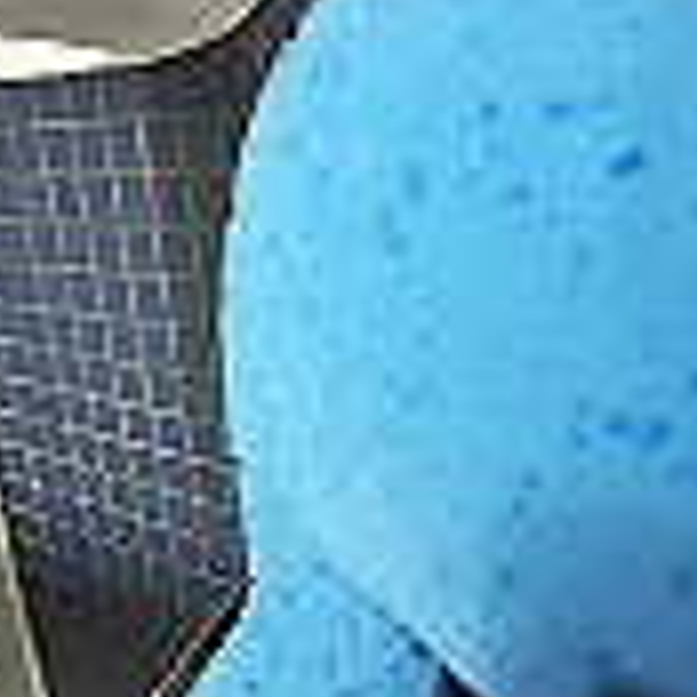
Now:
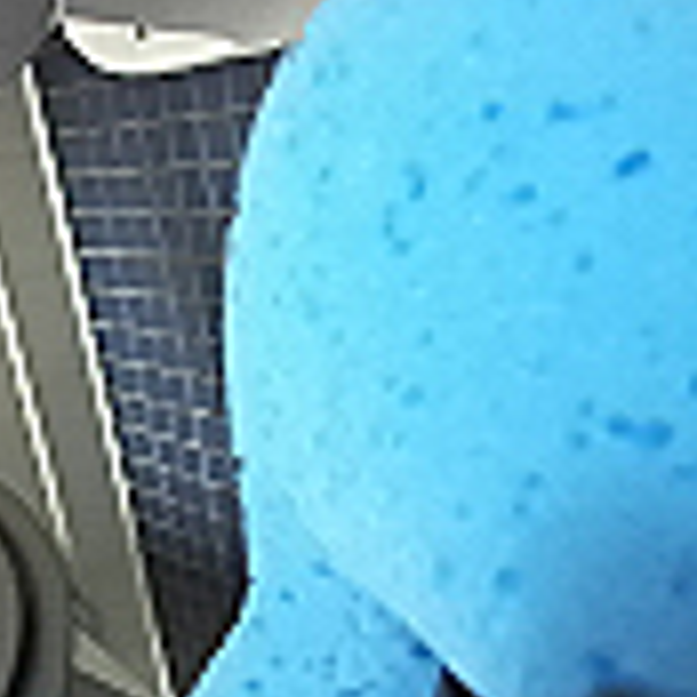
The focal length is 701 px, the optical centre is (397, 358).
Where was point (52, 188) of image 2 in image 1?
out of view
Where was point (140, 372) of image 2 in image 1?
[12, 387]
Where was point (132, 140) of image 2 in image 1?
[1, 145]
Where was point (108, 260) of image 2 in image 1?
out of view
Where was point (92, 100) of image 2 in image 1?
out of view
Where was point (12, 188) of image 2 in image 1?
out of view
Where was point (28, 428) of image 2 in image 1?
out of view
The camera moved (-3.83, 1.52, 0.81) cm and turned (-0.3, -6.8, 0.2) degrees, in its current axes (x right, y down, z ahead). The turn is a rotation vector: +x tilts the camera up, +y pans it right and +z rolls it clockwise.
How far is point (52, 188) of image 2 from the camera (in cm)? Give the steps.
Match in image 1: out of view, so can't triangulate
Depth by eye ≈ 95.4 cm
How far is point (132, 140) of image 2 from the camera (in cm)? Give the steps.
Match in image 1: (1, 145)
Lens distortion: small
With the camera's turn undone = (1, 145) rotated by (0.3, 6.8, -0.2) degrees = (103, 154)
Parallax in x = 103 − 132 = -29 px
Pixels from centre = 103 − 397 = -294 px
Depth = (focal length × move right − pixels from centre × move ahead) / parallax = (701 × (-3.83) − (-294) × 0.81) / (-29) = (-2684.83 − (-238.14)) / (-29) = -2446.69 / (-29) = 84.4 cm
